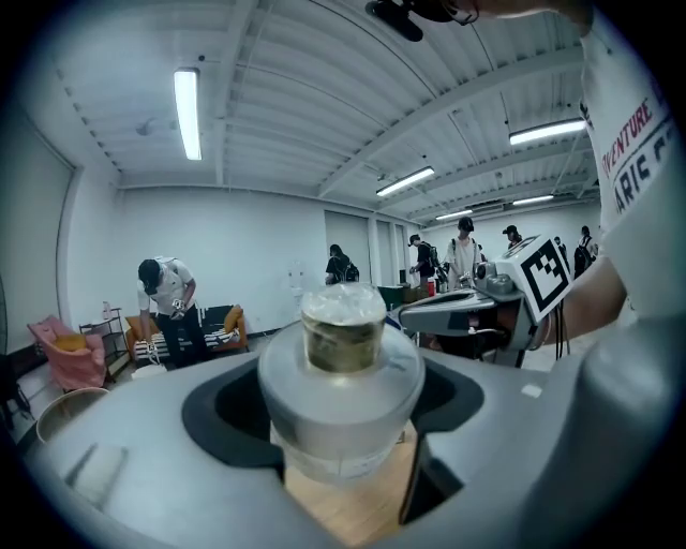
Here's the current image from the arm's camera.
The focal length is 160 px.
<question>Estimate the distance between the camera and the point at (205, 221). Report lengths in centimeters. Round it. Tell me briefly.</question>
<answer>Somewhere near 225 cm.</answer>
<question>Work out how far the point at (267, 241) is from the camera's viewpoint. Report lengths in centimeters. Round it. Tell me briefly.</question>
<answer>Maybe 294 cm.</answer>
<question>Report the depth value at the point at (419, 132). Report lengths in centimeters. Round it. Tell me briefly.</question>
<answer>That's 174 cm.</answer>
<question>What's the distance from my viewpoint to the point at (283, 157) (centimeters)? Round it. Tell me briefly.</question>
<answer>It's 219 cm away.</answer>
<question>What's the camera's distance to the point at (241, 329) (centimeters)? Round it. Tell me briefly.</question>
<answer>Looks like 201 cm.</answer>
